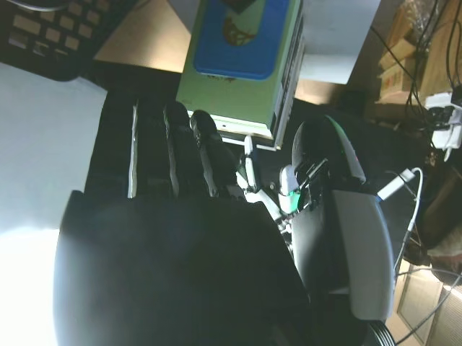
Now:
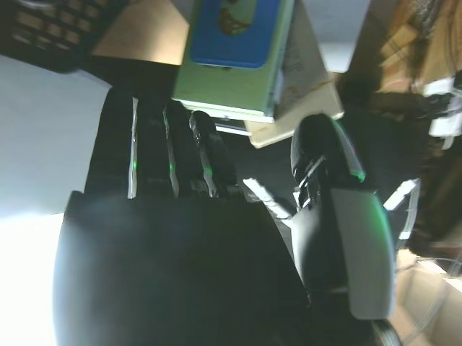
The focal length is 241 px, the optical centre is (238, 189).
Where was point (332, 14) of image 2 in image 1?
[336, 27]
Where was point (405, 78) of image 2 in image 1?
[404, 90]
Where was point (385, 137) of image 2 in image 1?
[384, 148]
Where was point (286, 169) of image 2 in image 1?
hidden
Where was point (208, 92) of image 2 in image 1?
[210, 102]
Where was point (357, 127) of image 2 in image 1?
[356, 138]
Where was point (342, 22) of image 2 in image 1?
[345, 35]
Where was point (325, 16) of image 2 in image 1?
[329, 29]
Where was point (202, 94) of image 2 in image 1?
[204, 104]
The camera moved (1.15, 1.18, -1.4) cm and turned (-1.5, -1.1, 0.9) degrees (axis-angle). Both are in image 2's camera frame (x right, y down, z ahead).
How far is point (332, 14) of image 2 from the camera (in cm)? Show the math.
In image 1: (336, 27)
Lens distortion: too large to triangulate
Estimated depth: about 50.6 cm
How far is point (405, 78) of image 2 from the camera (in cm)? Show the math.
In image 1: (404, 90)
Lens distortion: small
Corrected for the turn = (404, 90) rotated by (1.5, 1.1, -0.9) degrees = (411, 78)
Shift in x = 411 - 405 = 6 px, too small to triangulate
Estimated depth: about 92.4 cm
